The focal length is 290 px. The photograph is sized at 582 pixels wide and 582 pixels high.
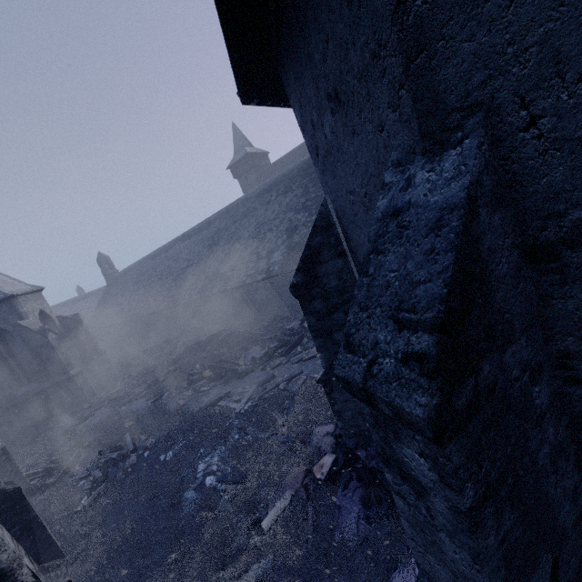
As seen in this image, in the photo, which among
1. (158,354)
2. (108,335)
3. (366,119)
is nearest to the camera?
(366,119)

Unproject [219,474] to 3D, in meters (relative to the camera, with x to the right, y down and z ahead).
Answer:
(-1.85, 4.74, 7.52)

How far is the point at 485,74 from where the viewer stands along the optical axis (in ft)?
4.69

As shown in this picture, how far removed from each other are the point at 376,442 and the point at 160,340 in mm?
27914

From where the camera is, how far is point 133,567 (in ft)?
18.3

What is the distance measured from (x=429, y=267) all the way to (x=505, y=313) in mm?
498

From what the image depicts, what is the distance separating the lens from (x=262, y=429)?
8305 millimetres

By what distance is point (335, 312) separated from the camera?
5020 mm

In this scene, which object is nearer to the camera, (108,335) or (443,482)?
(443,482)

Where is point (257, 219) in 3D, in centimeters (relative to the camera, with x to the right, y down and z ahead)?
(-245, -527, 2150)

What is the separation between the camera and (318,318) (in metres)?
5.14

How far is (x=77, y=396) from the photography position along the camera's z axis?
1666 cm

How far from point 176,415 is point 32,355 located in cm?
1118

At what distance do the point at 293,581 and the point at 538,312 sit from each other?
17.2 ft

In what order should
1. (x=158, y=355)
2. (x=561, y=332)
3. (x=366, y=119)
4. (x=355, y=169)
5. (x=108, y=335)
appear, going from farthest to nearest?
(x=108, y=335) > (x=158, y=355) > (x=355, y=169) > (x=366, y=119) > (x=561, y=332)

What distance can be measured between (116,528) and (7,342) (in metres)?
14.9

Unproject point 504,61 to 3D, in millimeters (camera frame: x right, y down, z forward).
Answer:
(1010, -1087, 1378)

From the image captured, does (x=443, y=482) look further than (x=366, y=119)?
No

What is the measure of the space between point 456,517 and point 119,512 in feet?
31.1

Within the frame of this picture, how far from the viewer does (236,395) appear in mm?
11086

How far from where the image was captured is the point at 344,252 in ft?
15.3

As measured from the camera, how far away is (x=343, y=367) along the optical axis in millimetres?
1756
